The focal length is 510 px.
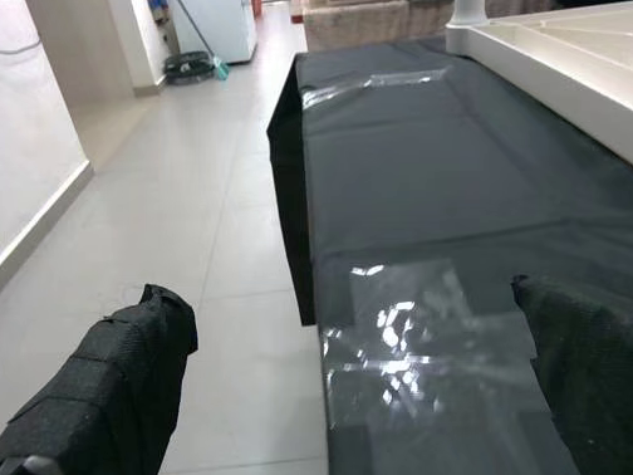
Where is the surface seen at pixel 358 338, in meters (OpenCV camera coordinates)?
(0.019, 0.048, 0.234)

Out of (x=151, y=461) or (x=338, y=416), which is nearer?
(x=151, y=461)

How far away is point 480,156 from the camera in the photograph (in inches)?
15.07

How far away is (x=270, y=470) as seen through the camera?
887mm

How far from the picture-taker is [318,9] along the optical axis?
1.13 metres

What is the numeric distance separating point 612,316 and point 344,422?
0.14 m

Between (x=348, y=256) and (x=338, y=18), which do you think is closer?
(x=348, y=256)

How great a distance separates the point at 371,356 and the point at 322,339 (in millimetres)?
27

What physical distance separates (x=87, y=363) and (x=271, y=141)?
74.8 centimetres

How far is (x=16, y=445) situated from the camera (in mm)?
59

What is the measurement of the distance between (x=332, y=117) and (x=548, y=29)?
0.30m

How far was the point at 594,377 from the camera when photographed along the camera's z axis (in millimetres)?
77

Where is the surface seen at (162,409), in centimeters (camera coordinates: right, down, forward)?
(-2.6, 3.0, 8.6)

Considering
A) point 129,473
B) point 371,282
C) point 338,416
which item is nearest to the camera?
point 129,473

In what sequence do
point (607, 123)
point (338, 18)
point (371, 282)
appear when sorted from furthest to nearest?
point (338, 18) → point (607, 123) → point (371, 282)

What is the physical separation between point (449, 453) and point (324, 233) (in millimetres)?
166

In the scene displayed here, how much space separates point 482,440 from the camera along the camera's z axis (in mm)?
179

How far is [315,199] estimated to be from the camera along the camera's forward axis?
359mm

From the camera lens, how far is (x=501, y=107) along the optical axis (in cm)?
46.8

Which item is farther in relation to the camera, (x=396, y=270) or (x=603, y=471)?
(x=396, y=270)

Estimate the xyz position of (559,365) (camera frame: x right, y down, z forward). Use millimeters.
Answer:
(43, 23, 87)

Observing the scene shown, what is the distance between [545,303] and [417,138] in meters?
0.35

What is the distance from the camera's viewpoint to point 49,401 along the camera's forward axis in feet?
0.22
